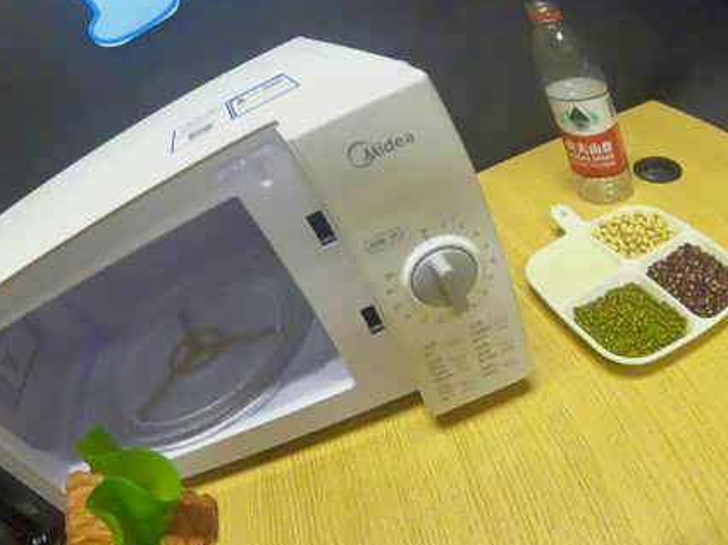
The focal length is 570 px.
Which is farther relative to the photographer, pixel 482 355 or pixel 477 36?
pixel 477 36

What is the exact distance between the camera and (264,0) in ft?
1.73

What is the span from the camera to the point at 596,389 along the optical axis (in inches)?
13.10

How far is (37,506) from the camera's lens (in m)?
0.29

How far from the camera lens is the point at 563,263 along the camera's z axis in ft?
1.40

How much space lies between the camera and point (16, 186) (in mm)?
530

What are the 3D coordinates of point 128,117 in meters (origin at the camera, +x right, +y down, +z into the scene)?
(-0.234, -0.198, 0.540)

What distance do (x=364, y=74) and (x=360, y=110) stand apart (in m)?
0.05

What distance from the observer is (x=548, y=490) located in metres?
0.28

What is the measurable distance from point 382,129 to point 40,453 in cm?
31.0

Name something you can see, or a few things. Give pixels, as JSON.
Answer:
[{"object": "open microwave", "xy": [226, 244]}]

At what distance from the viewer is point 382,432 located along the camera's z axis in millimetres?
357

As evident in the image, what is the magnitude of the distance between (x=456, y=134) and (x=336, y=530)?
0.831ft

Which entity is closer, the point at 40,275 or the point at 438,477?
the point at 40,275

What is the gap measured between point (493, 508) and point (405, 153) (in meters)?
0.21

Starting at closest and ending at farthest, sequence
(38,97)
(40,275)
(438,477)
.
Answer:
1. (40,275)
2. (438,477)
3. (38,97)

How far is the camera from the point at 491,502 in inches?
11.34

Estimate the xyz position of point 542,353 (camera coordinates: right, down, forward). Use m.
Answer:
(0.130, 0.055, 0.376)
